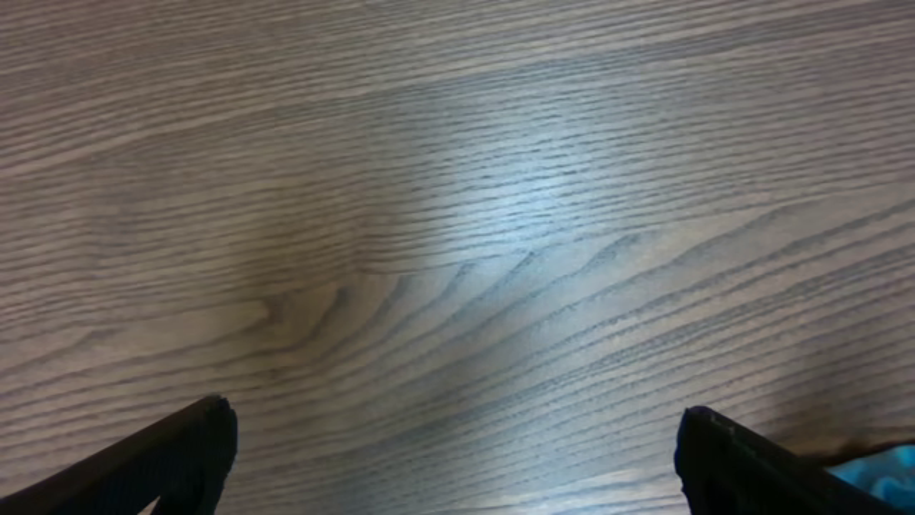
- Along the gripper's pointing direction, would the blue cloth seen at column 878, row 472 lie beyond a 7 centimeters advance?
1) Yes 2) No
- 1) Yes
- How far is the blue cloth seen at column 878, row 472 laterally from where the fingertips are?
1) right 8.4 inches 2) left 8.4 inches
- 1) right 8.4 inches
